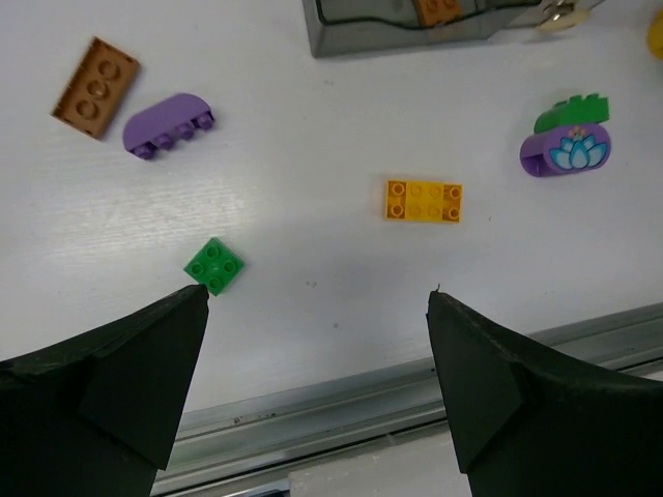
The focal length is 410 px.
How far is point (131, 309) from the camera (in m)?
0.305
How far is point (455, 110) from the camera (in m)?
0.340
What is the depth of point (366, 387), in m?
0.348
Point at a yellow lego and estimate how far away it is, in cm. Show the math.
Position in the image: (423, 200)
Opposite edges: (385, 199), (461, 203)
Span in pixels = √((461 − 385)² + (203 − 199)²) = 76 px
Actual span ≈ 6.4 cm
Distance = focal length × actual span ÷ span in pixels = 410 × 6.4 ÷ 76 = 34.5 cm
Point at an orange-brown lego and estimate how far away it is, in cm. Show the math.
Position in the image: (95, 72)
Opposite edges: (75, 127), (118, 50)
Span in pixels = √((118 − 75)² + (127 − 50)²) = 88 px
Actual span ≈ 6.3 cm
Distance = focal length × actual span ÷ span in pixels = 410 × 6.3 ÷ 88 = 29.4 cm
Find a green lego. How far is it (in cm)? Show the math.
Position in the image: (214, 266)
Opposite edges: (197, 252), (231, 280)
Span in pixels = √((231 − 197)² + (280 − 252)²) = 44 px
Actual span ≈ 3.2 cm
Distance = focal length × actual span ÷ span in pixels = 410 × 3.2 ÷ 44 = 29.8 cm
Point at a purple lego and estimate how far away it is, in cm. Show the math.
Position in the image: (166, 124)
Opposite edges: (125, 145), (207, 104)
Span in pixels = √((207 − 125)² + (145 − 104)²) = 92 px
Actual span ≈ 6.1 cm
Distance = focal length × actual span ÷ span in pixels = 410 × 6.1 ÷ 92 = 27.2 cm
